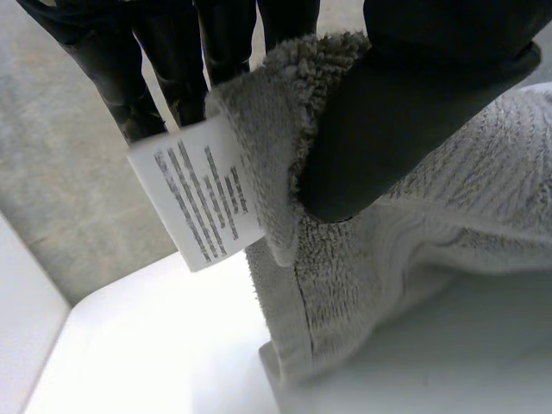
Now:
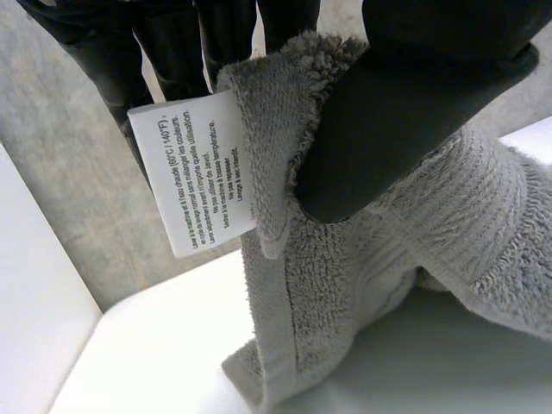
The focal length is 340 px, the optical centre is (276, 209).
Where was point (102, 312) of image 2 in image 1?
[71, 306]
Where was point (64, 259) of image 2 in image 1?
[30, 261]
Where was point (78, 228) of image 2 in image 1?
[42, 231]
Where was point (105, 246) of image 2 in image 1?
[69, 246]
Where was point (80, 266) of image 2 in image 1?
[46, 267]
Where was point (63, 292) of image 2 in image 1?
[33, 292]
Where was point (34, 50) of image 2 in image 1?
out of view
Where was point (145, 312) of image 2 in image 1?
[112, 304]
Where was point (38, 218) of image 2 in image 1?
[2, 225]
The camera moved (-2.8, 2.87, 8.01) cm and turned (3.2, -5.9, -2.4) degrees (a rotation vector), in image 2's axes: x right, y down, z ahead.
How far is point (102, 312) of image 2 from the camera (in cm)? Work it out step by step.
In image 1: (71, 306)
Lens distortion: small
Without the rotation = (71, 306) rotated by (-3.2, 5.9, 2.4) degrees = (109, 313)
Parallax in x = 109 - 102 = 7 px, too small to triangulate
Depth by eye ~ 60.7 cm
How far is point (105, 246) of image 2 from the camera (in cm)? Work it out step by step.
In image 1: (69, 246)
Lens distortion: small
Without the rotation = (69, 246) rotated by (-3.2, 5.9, 2.4) degrees = (111, 255)
Parallax in y = 255 - 246 = 9 px, too small to triangulate
Depth by eye ~ 60.0 cm
